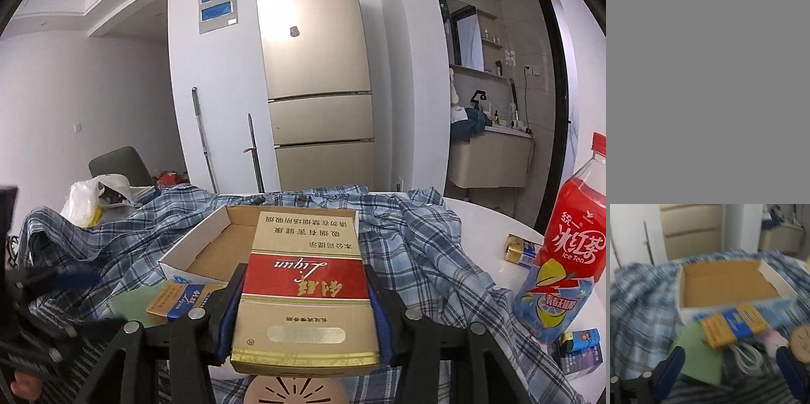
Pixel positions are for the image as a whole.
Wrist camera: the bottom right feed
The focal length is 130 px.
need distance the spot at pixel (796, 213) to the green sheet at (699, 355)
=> about 95.6 inches
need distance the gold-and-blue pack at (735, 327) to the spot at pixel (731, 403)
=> about 4.1 inches
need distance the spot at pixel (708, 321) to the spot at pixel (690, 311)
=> about 1.4 inches
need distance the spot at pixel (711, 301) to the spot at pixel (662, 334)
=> about 4.8 inches
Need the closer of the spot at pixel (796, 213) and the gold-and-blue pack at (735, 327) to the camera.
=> the gold-and-blue pack at (735, 327)
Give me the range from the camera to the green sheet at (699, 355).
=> about 6.5 inches
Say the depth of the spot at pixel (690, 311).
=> about 8.3 inches
